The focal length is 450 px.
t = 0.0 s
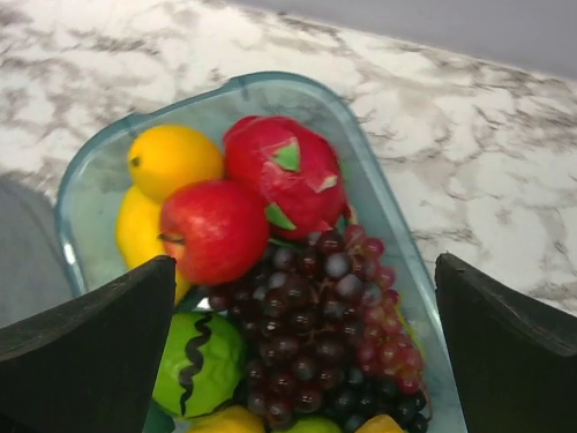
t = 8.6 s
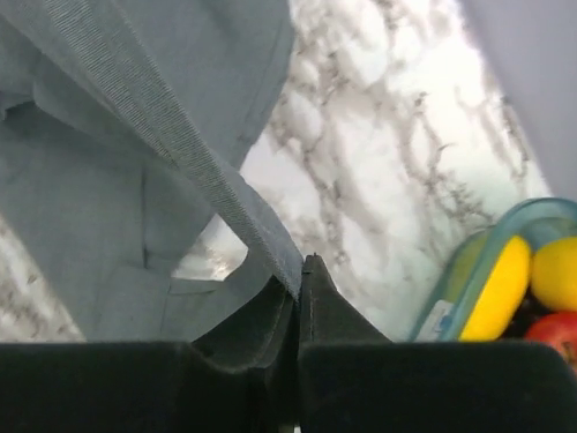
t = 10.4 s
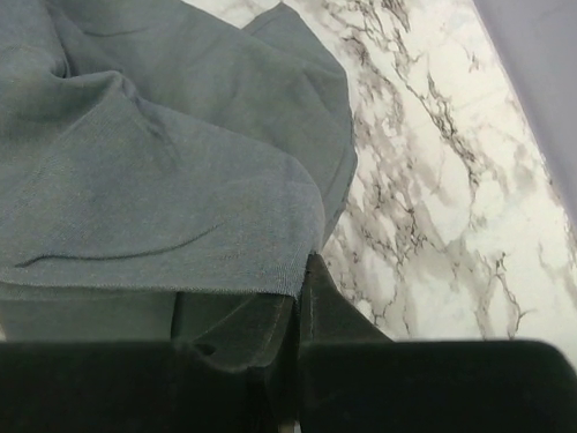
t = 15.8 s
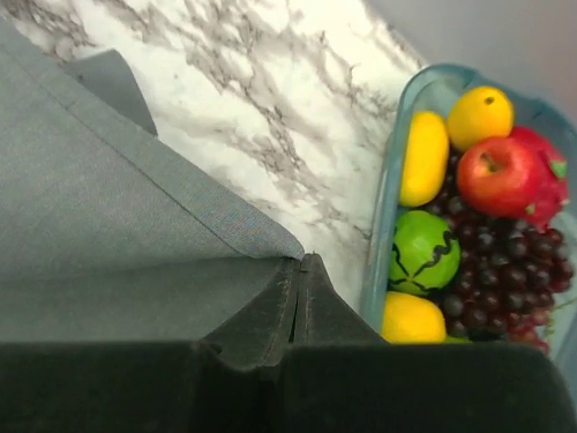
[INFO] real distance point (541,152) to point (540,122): 58 mm.
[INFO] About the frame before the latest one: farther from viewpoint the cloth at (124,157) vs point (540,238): Point (540,238).
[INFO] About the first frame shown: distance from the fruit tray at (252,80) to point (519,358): 327 mm.
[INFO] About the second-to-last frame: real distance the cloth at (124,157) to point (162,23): 142 mm.
